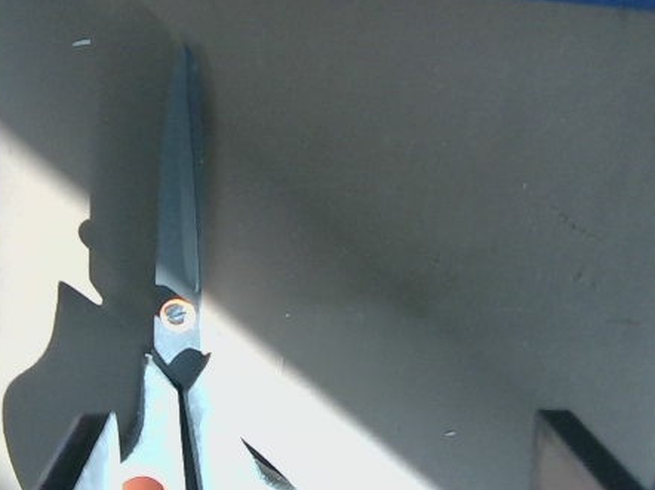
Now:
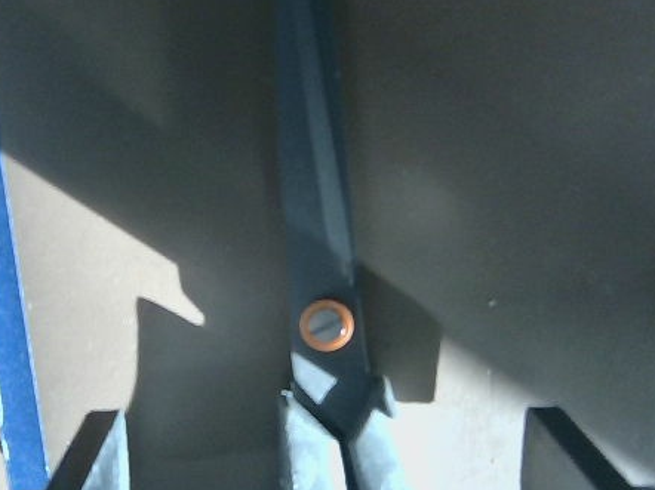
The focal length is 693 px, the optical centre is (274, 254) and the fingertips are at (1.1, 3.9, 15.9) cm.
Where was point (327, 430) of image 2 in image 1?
[171, 382]
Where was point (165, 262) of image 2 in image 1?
[81, 261]
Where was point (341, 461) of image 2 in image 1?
[178, 403]
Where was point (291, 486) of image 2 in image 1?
[143, 416]
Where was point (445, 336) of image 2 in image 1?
[256, 332]
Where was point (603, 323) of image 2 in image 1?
[355, 336]
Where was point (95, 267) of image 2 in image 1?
[34, 256]
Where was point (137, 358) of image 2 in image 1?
[54, 321]
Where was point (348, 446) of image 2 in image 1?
[183, 394]
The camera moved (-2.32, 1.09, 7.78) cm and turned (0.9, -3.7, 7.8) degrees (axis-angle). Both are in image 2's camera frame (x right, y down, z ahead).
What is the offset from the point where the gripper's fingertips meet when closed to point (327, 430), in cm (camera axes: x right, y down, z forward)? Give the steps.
Match in image 1: (171, 382)
Lens distortion: small
Without the rotation = (171, 382) rotated by (-0.9, 3.7, -7.8) degrees = (235, 402)
Parallax in x = 235 - 327 = -92 px
Pixels from centre = 235 - 274 = -39 px
Depth = (focal length · move right - pixels from centre · move ahead) / parallax = (693 · (-2.32) - (-39) · 7.78) / (-92) = (-1607.76 - (-303.42)) / (-92) = -1304.34 / (-92) = 14.2 cm
Right of the camera = (x - centre x) · depth / focal length = (327 - 274) · 14.2 / 693 = 1.1 cm
Down from the camera = (y - centre y) · depth / focal length = (430 - 254) · 14.2 / 693 = 3.6 cm
Offset = (right, down, depth) - fingertips = (1.1, 3.6, 14.2) - (1.1, 3.9, 15.9) = (0.0, -0.3, -1.7) cm
Between the fingers? yes
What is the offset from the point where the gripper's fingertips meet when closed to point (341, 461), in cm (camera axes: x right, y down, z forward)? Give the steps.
Match in image 1: (178, 403)
Lens distortion: small
Without the rotation = (178, 403) rotated by (-0.9, 3.7, -7.8) degrees = (245, 422)
Parallax in x = 245 - 341 = -96 px
Pixels from centre = 245 - 274 = -29 px
Depth = (focal length · move right - pixels from centre · move ahead) / parallax = (693 · (-2.32) - (-29) · 7.78) / (-96) = (-1607.76 - (-225.62)) / (-96) = -1382.14 / (-96) = 14.4 cm
Right of the camera = (x - centre x) · depth / focal length = (341 - 274) · 14.4 / 693 = 1.4 cm
Down from the camera = (y - centre y) · depth / focal length = (461 - 254) · 14.4 / 693 = 4.3 cm
Offset = (right, down, depth) - fingertips = (1.4, 4.3, 14.4) - (1.1, 3.9, 15.9) = (0.3, 0.4, -1.5) cm
Between the fingers? yes
